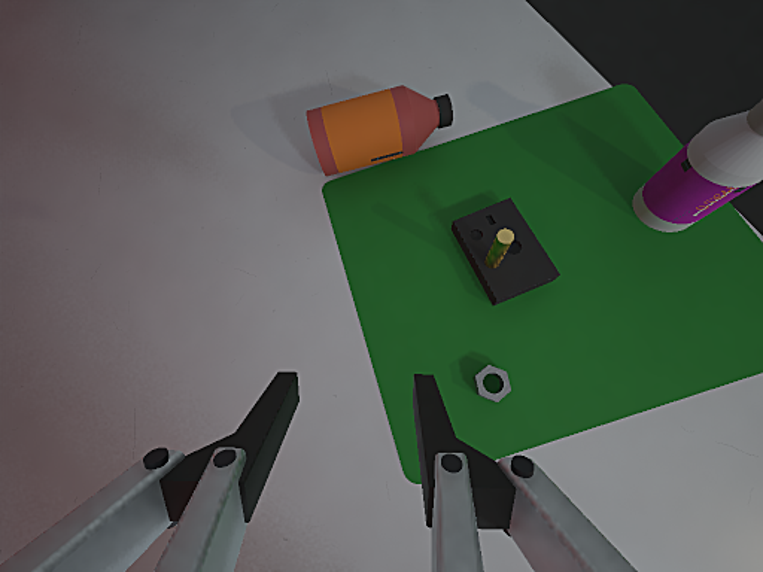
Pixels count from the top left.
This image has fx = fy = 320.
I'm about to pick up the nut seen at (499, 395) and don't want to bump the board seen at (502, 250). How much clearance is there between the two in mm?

55

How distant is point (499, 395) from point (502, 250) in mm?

116

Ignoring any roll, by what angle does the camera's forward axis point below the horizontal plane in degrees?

70

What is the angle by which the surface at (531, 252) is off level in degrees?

0

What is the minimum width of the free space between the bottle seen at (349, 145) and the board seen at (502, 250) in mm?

88

